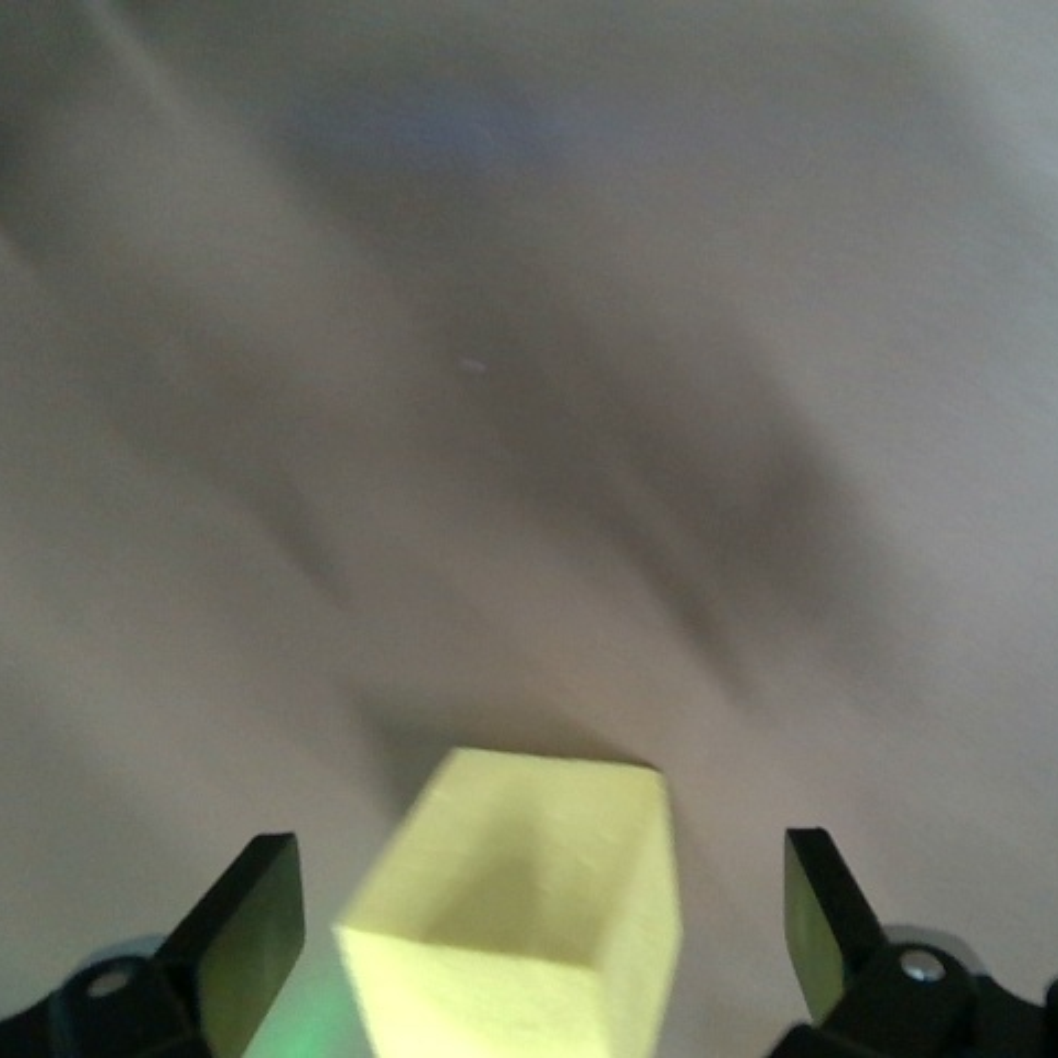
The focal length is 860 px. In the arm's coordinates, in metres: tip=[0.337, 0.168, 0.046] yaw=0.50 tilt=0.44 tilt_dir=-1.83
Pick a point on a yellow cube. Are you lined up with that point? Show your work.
Yellow cube: at (530, 926)
Going straight down, the gripper lands at: (616, 696)
Error right in the image ≈ -0.002 m
Error up in the image ≈ -0.019 m
Image right, in the arm's axes = (cos(yaw), sin(yaw)) = (cos(0.50), sin(0.50)) = (0.878, 0.479)
Image up, in the arm's axes = (-sin(yaw), cos(yaw)) = (-0.479, 0.878)
Move = error right * image right + error up * image up = -0.002 * (0.878, 0.479) + (-0.019) * (-0.479, 0.878) = (0.007, -0.018) m
Goal = tip + move = (0.337, 0.168) + (0.007, -0.018) = (0.344, 0.150) m
Distance to move = sqrt(0.007^2 + (-0.018)^2) = 0.019 m
Lined up (within 0.02 m)? 0.019 < 0.02, so yes
